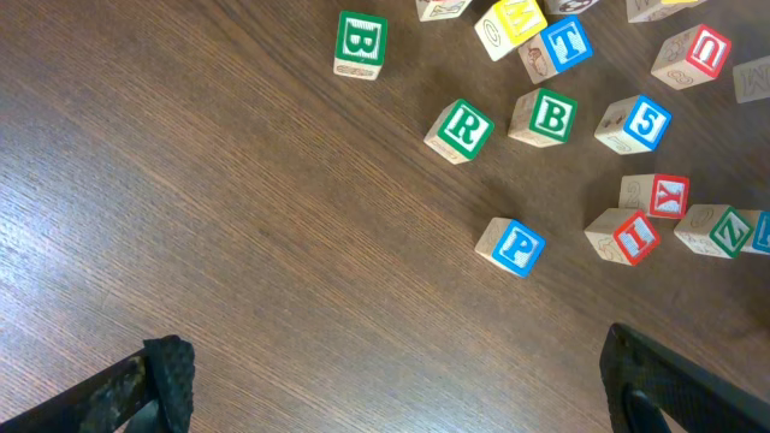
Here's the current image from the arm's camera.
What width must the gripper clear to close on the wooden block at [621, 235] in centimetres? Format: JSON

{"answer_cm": 4.1}

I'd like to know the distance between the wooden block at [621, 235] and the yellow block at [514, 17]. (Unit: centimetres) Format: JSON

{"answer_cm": 16.8}

